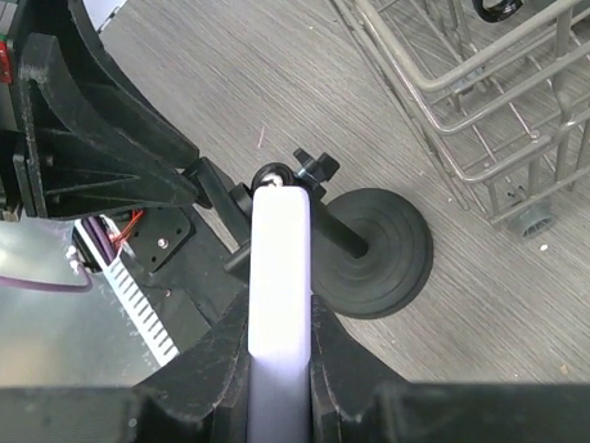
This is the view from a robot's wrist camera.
### is the spot at [162, 34] more distant from the lens than the spot at [409, 274]
Answer yes or no.
yes

### How far does the camera sit from the spot at [577, 97]? In centimetres, please. Answer in a sentence.
Relative to the camera, the spot at [577, 97] sits at a depth of 39.2 cm.

### In this picture, how far from the camera is the spot at [342, 70]? In centimetres, please. Answer in a sentence.
The spot at [342, 70] has a depth from the camera of 49.3 cm.

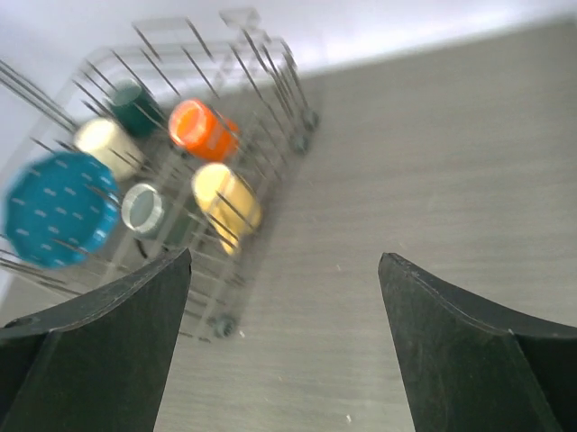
### is the spot at [489, 247] more distant from the lens than the spot at [10, 97]
Answer yes or no.
no

### How far does the camera sit from the spot at [270, 245]? In centimetres, please. Answer in a sentence.
Relative to the camera, the spot at [270, 245] sits at a depth of 56.5 cm.

### In this picture, how far from the camera is the spot at [487, 371]? In centimetres, please. Answer in a sentence.
The spot at [487, 371] has a depth from the camera of 6.8 cm.

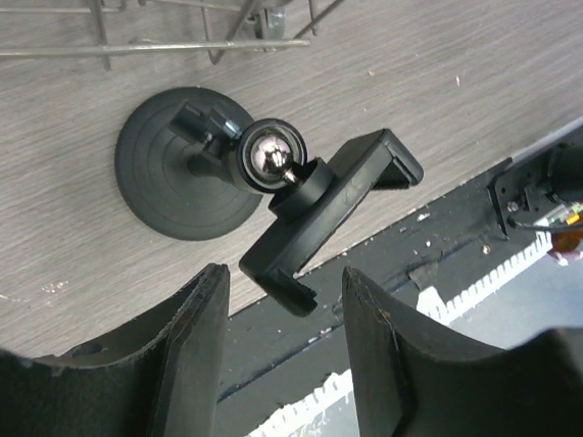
### is the spot at [554, 71] more distant from the lens than the spot at [375, 144]
Answer yes or no.
yes

### How far does the camera sit from the spot at [418, 377]? In centimetres, please. Answer in a sentence.
Relative to the camera, the spot at [418, 377] sits at a depth of 6.3 cm.

### In this picture, how far from the camera is the spot at [60, 254]? In centimetres, please. Answer in a sentence.
The spot at [60, 254] has a depth from the camera of 27.6 cm.

